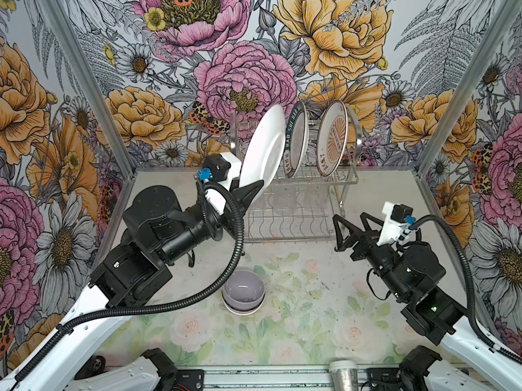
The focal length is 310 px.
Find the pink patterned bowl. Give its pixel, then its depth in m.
(236, 312), 0.807 m
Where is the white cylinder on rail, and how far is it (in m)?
(345, 379), 0.722 m
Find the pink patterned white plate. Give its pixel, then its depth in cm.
(330, 136), 86.3 cm
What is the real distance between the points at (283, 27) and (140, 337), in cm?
95.5
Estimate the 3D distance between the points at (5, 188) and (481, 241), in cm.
128.2
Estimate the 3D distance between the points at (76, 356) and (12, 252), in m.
0.448
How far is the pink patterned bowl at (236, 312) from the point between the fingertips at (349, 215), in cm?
38.6
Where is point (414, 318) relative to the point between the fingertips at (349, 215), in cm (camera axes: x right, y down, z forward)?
7.2, 17.4, -16.4
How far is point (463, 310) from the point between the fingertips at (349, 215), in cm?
27.9
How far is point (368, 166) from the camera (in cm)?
130.4
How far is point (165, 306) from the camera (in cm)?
37.2
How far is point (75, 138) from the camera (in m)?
0.931
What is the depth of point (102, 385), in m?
0.528
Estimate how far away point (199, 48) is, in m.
0.933
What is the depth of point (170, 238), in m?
0.427
